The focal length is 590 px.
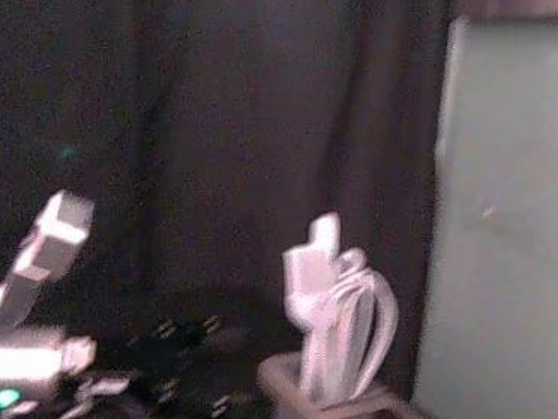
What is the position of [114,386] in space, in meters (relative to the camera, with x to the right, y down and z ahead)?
(-0.127, 0.138, 0.469)

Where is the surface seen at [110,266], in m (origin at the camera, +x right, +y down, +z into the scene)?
(-0.250, 0.087, 0.915)

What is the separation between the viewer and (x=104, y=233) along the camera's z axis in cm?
89.8

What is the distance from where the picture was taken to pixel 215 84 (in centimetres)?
90.5

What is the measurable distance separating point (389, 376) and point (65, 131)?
0.677 metres

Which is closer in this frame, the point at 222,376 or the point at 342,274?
the point at 342,274

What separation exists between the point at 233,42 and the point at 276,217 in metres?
0.281

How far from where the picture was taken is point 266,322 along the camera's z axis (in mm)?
887

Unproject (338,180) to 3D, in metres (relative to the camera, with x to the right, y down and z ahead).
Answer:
(0.102, -0.047, 0.999)

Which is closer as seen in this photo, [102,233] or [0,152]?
[0,152]

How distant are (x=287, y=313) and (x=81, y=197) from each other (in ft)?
1.130

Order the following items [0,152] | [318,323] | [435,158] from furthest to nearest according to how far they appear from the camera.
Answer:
1. [435,158]
2. [0,152]
3. [318,323]

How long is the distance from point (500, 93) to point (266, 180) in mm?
393

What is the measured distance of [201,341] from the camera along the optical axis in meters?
0.540

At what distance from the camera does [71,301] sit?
907 millimetres

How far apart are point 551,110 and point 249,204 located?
1.584 feet

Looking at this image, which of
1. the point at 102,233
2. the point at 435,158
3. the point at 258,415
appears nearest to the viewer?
the point at 258,415

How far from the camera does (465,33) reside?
3.112 ft

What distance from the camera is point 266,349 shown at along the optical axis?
801 mm

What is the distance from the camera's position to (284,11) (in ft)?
2.963

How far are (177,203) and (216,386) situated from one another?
1.090 feet

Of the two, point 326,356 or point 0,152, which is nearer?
point 326,356

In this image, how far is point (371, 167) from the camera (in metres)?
0.998
